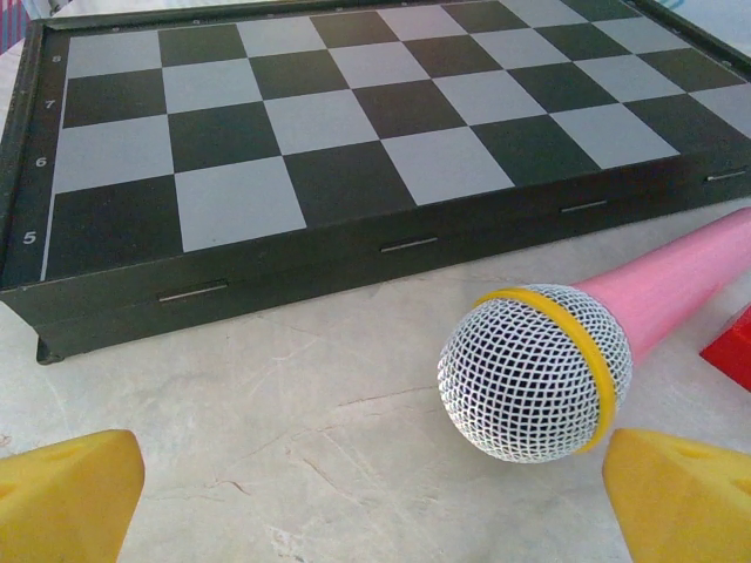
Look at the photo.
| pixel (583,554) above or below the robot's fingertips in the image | below |
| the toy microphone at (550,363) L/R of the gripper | right |
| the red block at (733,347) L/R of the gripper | right |
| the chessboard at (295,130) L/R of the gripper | left |
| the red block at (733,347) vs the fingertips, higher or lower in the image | higher |
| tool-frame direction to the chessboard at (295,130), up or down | up |
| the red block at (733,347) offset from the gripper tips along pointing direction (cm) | 6.9 |
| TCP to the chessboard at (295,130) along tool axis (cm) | 12.6 |
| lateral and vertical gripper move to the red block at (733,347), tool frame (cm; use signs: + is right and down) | 13.1, 2.1 |
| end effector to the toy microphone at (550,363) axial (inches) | 1.1 |
